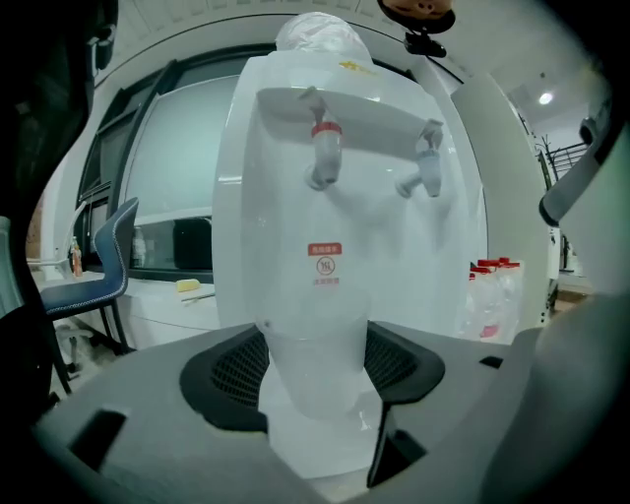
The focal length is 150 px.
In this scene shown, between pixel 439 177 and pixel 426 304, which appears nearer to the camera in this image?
pixel 439 177

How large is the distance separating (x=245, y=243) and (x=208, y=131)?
118.8cm

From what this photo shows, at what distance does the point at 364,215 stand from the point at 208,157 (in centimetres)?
106.9

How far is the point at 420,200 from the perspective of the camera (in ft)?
0.547

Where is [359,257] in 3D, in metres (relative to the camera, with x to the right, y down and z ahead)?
(0.047, 0.008, 0.153)

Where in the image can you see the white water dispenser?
[334,226]

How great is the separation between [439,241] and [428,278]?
5.3 centimetres

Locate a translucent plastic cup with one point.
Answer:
(317, 400)

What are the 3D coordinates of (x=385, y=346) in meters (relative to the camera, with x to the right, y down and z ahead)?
(0.035, 0.048, 0.063)

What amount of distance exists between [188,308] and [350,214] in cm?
55.2

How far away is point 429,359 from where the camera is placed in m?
0.039

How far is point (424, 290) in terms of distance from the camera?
164 millimetres

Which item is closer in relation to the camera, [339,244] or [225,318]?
[225,318]

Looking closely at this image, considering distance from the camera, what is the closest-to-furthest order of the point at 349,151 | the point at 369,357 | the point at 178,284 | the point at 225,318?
the point at 369,357, the point at 225,318, the point at 349,151, the point at 178,284

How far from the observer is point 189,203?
0.723 metres

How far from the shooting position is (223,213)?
10.5cm

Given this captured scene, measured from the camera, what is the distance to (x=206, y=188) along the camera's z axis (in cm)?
73.5

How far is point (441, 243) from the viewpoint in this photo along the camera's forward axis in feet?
0.552

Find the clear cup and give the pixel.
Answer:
(317, 349)

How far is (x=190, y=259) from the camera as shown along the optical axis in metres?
0.883
